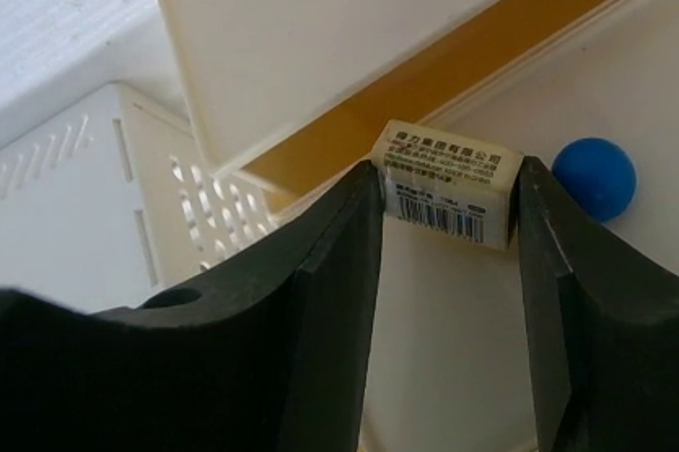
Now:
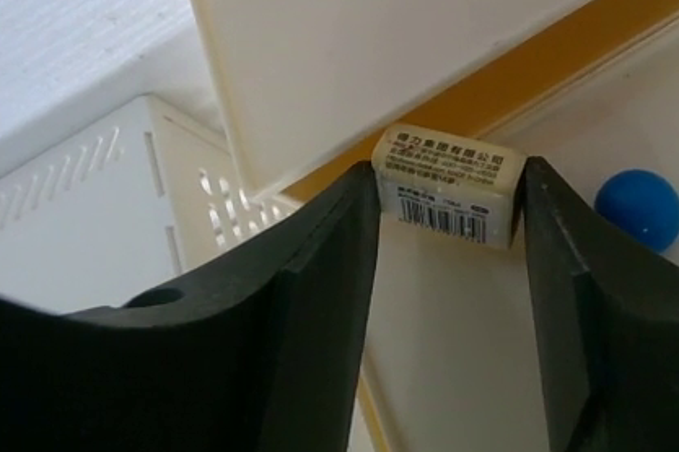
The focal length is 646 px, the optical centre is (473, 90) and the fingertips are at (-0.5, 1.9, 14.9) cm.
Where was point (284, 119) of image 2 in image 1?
[245, 97]
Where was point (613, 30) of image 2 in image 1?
[568, 3]
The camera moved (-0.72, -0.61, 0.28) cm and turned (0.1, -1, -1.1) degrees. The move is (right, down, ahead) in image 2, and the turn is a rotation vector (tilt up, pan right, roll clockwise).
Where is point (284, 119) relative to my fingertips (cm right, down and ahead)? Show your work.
Match in image 1: (245, 97)
Lens distortion: small
With the camera's turn undone = (245, 97) rotated by (-0.1, 1, 1.1) degrees = (257, 94)
Parallax in x = 257 − 284 = -27 px
Pixels from centre = 257 − 473 = -216 px
Depth = (focal length × move right − pixels from centre × move ahead) ÷ parallax = (646 × (-0.72) − (-216) × 0.28) ÷ (-27) = (-465.12 − (-60.48)) ÷ (-27) = -404.64 ÷ (-27) = 15.0 cm
Right of the camera = (x − centre x) × depth ÷ focal length = (284 − 473) × 15.0 ÷ 646 = -4.4 cm
Down from the camera = (y − centre y) × depth ÷ focal length = (119 − 90) × 15.0 ÷ 646 = 0.7 cm
Offset = (right, down, depth) − fingertips = (-4.4, 0.7, 15.0) − (-0.5, 1.9, 14.9) = (-3.9, -1.2, 0.1) cm
Is that point where the fingertips would close? maybe
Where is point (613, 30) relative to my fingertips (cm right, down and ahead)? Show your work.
Match in image 1: (568, 3)
Lens distortion: small
With the camera's turn undone = (568, 3) rotated by (-0.1, 1, 1.1) degrees = (581, 6)
Parallax in x = 581 − 613 = -32 px
Pixels from centre = 581 − 473 = 108 px
Depth = (focal length × move right − pixels from centre × move ahead) ÷ parallax = (646 × (-0.72) − 108 × 0.28) ÷ (-32) = (-465.12 − 30.24) ÷ (-32) = -495.36 ÷ (-32) = 15.5 cm
Right of the camera = (x − centre x) × depth ÷ focal length = (613 − 473) × 15.5 ÷ 646 = 3.4 cm
Down from the camera = (y − centre y) × depth ÷ focal length = (30 − 90) × 15.5 ÷ 646 = -1.4 cm
Offset = (right, down, depth) − fingertips = (3.4, -1.4, 15.5) − (-0.5, 1.9, 14.9) = (3.9, -3.3, 0.6) cm
Is that point where the fingertips would close? no
